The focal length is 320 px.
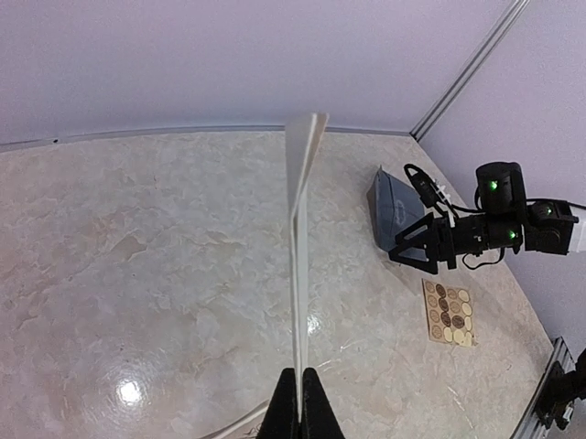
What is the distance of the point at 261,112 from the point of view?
58.1 centimetres

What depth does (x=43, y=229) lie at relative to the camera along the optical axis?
300mm

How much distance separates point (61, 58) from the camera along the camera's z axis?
307 mm

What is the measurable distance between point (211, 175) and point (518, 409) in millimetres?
678

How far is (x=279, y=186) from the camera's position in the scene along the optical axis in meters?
0.505

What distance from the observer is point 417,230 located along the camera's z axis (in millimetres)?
496

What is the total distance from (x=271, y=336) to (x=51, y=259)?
26.6 cm

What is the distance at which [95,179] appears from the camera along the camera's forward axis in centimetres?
37.1

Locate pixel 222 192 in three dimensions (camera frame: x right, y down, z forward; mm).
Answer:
(-100, -39, 450)

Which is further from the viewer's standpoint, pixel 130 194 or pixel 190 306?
pixel 130 194

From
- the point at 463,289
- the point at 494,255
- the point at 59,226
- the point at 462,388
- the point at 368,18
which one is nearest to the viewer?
the point at 59,226

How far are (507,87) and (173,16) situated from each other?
79.7 centimetres

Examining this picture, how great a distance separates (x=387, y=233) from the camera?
21.45 inches

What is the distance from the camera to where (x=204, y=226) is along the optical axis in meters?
0.403

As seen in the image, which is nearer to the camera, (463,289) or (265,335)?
(265,335)

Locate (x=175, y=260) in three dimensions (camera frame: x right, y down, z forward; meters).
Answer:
(-0.138, 0.047, 0.358)

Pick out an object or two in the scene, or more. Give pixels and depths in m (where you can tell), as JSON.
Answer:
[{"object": "letter", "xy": [300, 229]}, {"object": "slate-blue envelope", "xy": [396, 202], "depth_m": 0.614}]

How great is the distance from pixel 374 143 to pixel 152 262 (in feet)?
1.888
